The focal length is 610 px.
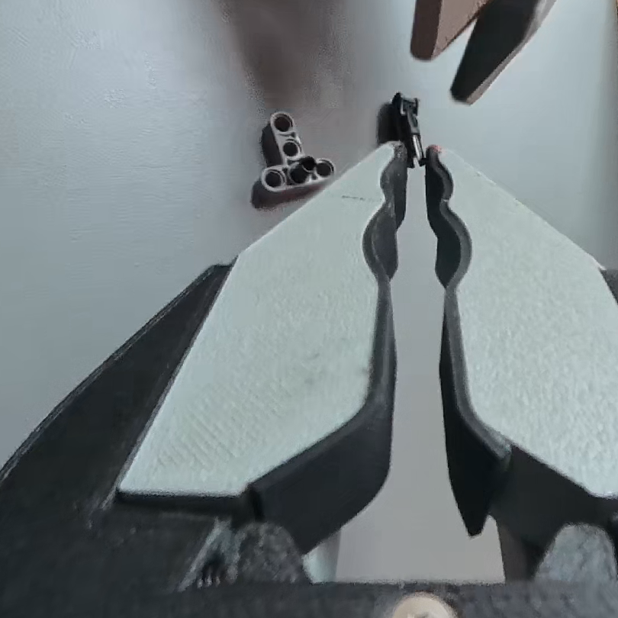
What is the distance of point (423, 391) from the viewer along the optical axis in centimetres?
18.9

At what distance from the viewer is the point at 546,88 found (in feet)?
0.745

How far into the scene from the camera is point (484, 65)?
14.1 cm

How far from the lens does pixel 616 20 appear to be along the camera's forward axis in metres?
0.250

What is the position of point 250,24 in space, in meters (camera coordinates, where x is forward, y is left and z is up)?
(0.188, 0.017, 0.090)

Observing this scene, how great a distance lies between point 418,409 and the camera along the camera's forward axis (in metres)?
0.188

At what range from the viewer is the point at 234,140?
0.181 meters

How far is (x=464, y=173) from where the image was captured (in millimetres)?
115

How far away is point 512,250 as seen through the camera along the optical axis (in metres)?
0.095

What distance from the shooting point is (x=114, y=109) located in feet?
0.560
